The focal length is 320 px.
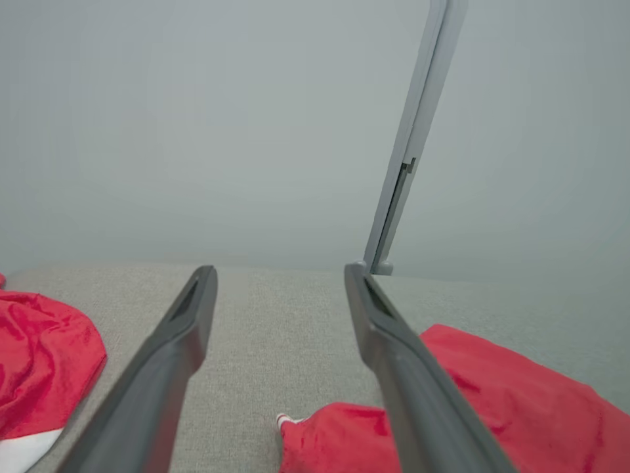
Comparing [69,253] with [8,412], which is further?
[69,253]

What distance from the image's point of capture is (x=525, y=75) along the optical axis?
0.685 metres

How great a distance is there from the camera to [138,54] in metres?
0.551

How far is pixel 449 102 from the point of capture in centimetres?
68.9

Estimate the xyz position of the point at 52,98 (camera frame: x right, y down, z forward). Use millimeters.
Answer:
(-483, -257, 552)

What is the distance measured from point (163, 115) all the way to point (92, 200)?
0.796ft

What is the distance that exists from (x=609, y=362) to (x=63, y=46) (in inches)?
37.38

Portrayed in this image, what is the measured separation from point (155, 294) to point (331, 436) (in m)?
0.281

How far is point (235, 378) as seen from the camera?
287 millimetres

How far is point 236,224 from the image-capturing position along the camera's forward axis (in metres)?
0.723

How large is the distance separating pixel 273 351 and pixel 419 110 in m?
0.588

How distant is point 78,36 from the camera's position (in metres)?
0.521

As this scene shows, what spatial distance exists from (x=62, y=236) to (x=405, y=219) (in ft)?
2.618

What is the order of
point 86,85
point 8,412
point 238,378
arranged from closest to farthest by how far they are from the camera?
point 8,412 → point 238,378 → point 86,85

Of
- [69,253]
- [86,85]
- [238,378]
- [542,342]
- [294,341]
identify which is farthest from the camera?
[69,253]

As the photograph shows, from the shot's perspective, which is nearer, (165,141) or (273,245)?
(165,141)

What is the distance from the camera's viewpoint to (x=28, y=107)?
0.550m

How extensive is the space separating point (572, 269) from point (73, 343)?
116.1 centimetres

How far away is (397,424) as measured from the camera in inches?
2.60

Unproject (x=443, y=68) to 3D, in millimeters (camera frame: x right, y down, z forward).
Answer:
(252, -332, 660)

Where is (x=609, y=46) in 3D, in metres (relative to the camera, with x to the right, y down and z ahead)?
(0.602, -0.389, 0.679)

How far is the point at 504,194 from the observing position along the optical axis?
80.2cm

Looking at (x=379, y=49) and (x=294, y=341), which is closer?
(x=294, y=341)
